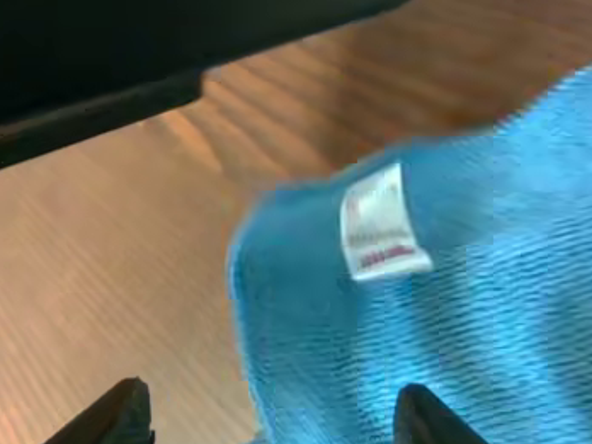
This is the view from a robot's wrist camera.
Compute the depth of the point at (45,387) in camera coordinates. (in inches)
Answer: 10.3 inches
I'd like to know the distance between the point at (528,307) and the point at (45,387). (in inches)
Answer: 8.7 inches
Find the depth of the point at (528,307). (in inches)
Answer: 6.4 inches
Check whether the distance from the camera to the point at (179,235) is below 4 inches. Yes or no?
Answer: No
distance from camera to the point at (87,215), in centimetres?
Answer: 27.9 centimetres
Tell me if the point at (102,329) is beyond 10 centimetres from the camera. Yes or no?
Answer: Yes
